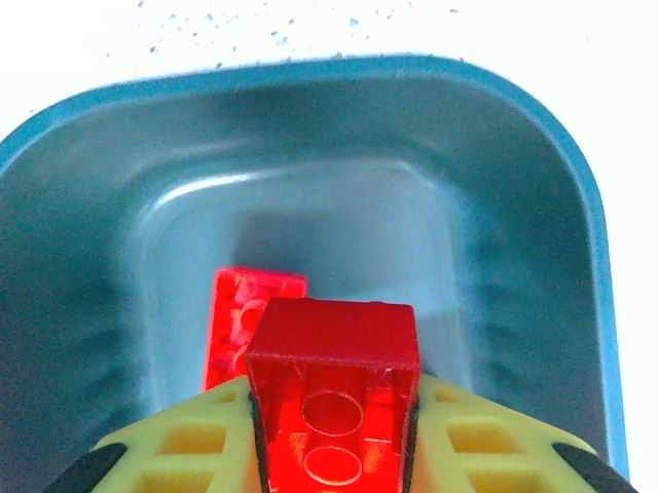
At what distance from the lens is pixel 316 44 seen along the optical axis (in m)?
0.160

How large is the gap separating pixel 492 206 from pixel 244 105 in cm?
8.7

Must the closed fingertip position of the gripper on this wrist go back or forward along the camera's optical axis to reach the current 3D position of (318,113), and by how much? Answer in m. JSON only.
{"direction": "forward", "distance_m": 0.024}

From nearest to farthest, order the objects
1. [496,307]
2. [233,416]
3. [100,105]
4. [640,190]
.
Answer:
[233,416] < [100,105] < [496,307] < [640,190]

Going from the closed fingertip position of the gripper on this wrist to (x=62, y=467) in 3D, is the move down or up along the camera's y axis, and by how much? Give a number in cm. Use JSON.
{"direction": "down", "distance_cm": 3.0}

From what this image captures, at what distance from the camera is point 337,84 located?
10.1cm

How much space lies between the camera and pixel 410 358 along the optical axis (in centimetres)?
7.2

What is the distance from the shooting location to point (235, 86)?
0.318ft

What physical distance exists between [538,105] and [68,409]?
0.517 feet

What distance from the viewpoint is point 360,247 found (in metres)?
0.161

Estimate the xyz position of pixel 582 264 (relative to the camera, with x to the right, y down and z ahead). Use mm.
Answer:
(65, 4, 103)

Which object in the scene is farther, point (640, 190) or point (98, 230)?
point (640, 190)

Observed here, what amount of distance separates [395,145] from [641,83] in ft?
0.369

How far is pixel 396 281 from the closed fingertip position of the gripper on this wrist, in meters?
0.077

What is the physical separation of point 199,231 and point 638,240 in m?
0.182

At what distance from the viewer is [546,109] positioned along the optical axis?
0.323ft

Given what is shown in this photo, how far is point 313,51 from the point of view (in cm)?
16.1

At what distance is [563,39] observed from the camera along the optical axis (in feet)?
0.538

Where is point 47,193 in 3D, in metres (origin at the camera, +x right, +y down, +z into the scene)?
(-0.078, -0.016, 0.109)

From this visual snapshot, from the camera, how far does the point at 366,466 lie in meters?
0.081

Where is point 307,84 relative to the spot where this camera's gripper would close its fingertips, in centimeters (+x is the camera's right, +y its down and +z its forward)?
(-0.7, -7.6, 0.7)

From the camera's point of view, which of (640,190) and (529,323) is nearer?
(529,323)

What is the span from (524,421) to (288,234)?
0.109 metres

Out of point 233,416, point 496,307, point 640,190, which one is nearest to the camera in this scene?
point 233,416

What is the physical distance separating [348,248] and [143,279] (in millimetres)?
81

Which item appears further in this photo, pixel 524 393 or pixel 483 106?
pixel 524 393

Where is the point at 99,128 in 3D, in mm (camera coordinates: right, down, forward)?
(-60, -31, 103)
